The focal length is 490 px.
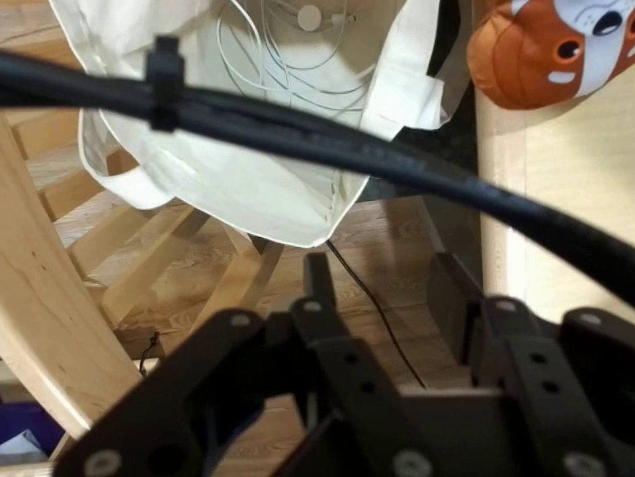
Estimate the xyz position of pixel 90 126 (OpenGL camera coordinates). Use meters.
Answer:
(-0.163, 0.080, -0.343)

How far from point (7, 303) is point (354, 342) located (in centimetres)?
26.2

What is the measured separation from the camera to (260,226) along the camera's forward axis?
0.327m

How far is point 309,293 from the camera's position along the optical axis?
0.465 feet

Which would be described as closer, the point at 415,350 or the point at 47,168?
the point at 47,168

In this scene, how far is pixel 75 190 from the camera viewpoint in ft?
1.173

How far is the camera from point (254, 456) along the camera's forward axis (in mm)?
1705

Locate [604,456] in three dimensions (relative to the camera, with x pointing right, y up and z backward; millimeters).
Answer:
(41, -32, -72)

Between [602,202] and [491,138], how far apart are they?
0.094 metres

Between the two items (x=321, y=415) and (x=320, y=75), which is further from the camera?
(x=320, y=75)

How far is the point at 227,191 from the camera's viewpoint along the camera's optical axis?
347mm

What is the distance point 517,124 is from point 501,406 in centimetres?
27.8

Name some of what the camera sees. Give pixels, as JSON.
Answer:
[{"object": "round white disc", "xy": [309, 18]}]

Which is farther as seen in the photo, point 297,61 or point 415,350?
point 415,350

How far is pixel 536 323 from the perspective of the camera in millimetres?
124

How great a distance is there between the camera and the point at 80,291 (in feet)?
1.121

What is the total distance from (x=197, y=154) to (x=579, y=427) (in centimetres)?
32.1

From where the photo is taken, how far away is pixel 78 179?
35.5 centimetres
